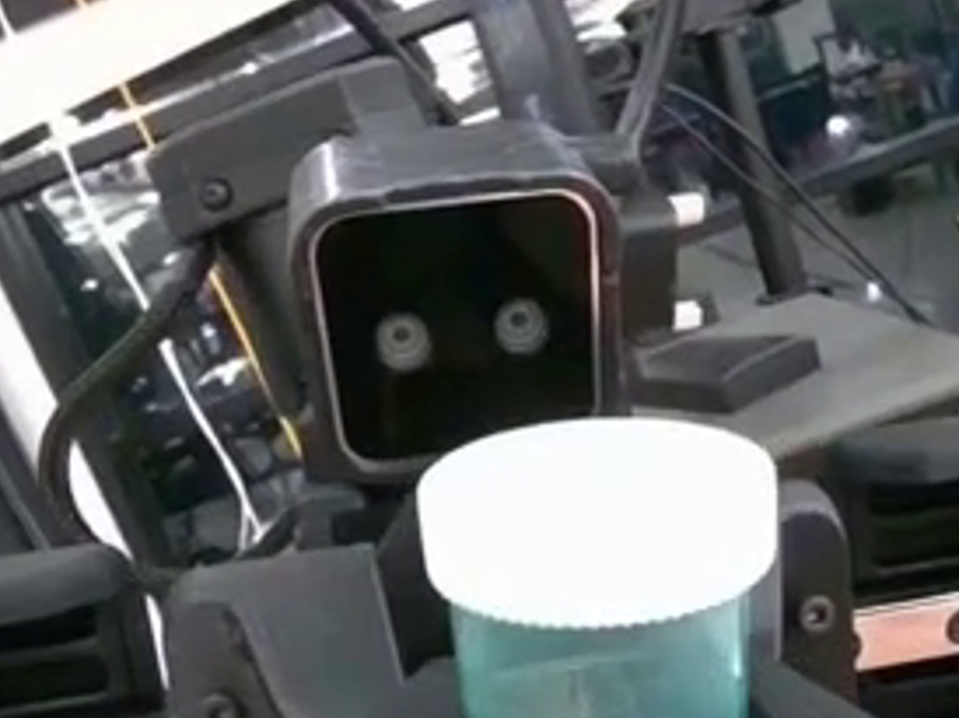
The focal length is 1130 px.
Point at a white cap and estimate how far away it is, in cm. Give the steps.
Position in the image: (596, 520)
Opposite edges: (421, 523), (775, 523)
Apparent size = 775 − 421 = 354 px
Physical size ≈ 2.7 cm
Distance = focal length × physical size / apparent size = 1130 × 2.7 / 354 = 8.6 cm
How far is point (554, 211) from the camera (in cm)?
16.7
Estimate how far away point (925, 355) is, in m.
0.93
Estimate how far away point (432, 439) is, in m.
0.18
